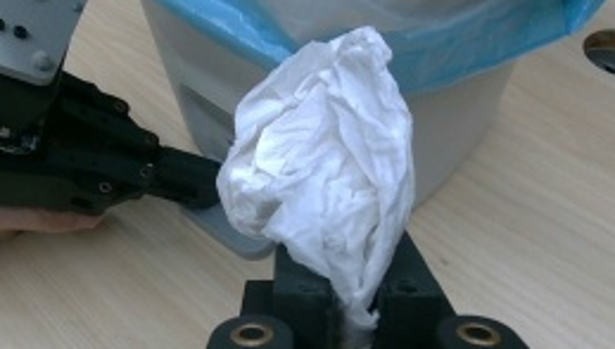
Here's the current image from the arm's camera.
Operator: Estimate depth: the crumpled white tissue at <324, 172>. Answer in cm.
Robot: 8.9 cm
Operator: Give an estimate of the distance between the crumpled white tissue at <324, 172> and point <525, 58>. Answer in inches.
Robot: 12.7 in
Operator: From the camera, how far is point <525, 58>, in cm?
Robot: 36.6 cm
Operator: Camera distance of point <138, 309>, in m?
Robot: 0.258 m
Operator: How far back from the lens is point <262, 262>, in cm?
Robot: 27.3 cm
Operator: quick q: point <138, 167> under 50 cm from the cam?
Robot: yes
